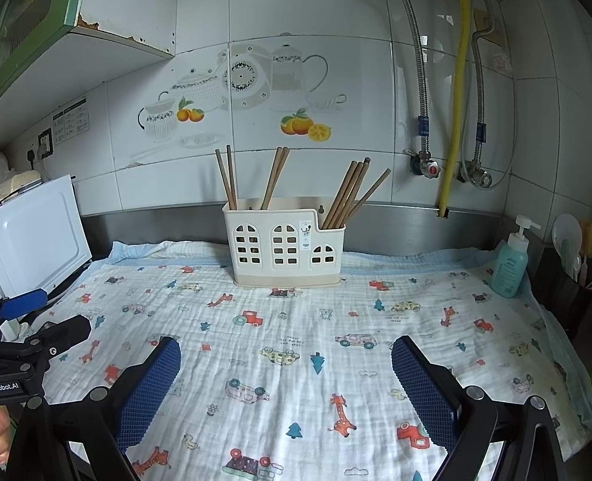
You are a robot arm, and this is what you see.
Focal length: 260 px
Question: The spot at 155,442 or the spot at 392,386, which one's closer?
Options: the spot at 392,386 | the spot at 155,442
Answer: the spot at 155,442

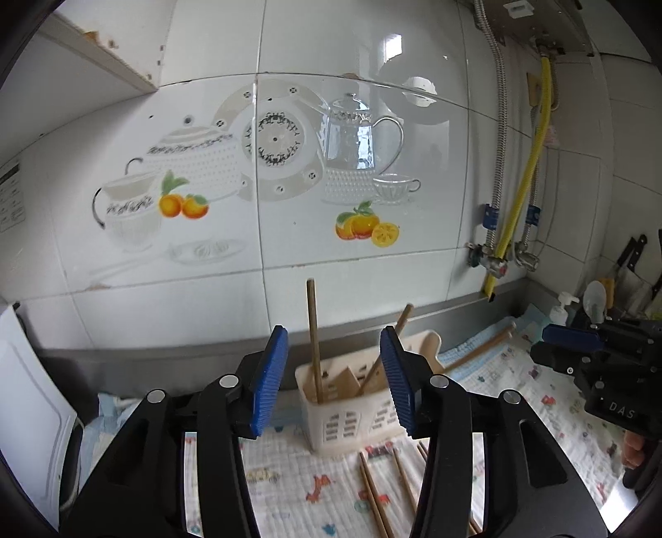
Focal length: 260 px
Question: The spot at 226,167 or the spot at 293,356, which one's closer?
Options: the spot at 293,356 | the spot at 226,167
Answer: the spot at 226,167

